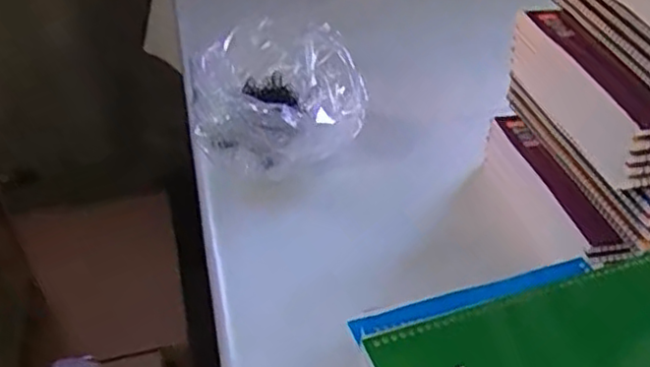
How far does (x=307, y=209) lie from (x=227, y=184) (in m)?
0.091

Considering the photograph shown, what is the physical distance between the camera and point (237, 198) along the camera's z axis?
69.6cm

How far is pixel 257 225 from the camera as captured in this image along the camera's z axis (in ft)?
2.343

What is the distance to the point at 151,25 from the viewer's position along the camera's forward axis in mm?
1314

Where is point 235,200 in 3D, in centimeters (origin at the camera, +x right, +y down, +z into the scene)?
(-8.8, 1.6, 69.7)

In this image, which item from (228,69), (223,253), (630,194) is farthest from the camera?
(228,69)

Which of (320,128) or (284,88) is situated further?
(284,88)

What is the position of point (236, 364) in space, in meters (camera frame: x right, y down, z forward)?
(-0.068, 0.140, 0.550)

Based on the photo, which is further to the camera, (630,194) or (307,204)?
(307,204)

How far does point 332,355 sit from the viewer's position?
526 millimetres

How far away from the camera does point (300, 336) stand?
1.800 feet

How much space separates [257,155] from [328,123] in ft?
0.257

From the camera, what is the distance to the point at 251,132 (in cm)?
70.0

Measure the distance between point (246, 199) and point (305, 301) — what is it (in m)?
0.169

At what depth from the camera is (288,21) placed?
0.810m

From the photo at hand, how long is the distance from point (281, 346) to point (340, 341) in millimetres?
48

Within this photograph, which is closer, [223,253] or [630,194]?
[630,194]

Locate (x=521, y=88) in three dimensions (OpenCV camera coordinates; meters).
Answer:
(0.188, -0.091, 0.672)

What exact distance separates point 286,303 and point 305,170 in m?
0.181

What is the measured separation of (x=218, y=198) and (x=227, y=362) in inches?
7.30

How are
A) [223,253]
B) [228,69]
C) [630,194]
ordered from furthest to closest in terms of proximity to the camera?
[228,69]
[223,253]
[630,194]

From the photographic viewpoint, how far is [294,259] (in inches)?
29.35

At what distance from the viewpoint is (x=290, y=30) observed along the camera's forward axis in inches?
32.61
